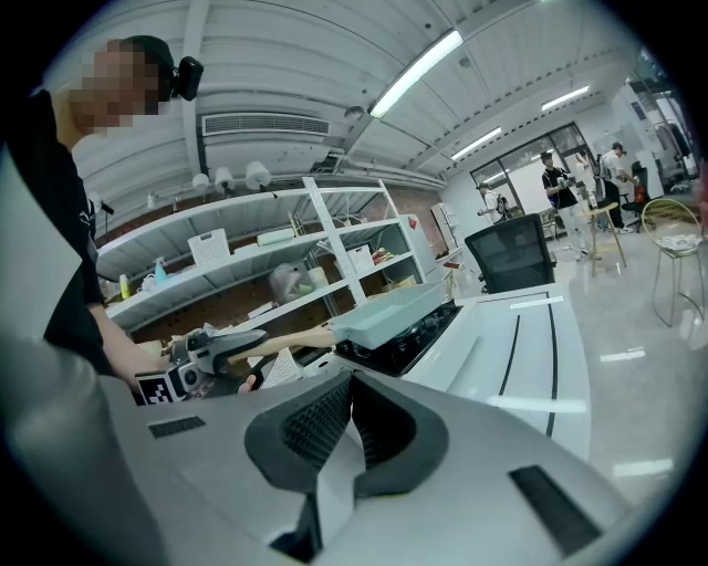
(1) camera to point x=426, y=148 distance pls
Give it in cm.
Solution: roughly 274.5 cm
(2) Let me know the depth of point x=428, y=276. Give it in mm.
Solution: roughly 2065 mm
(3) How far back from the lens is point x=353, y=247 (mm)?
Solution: roughly 2089 mm
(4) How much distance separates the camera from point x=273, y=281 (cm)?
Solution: roughly 112.7 cm
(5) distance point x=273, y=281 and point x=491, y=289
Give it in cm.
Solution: roughly 159.2 cm
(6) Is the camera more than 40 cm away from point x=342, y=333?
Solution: nope
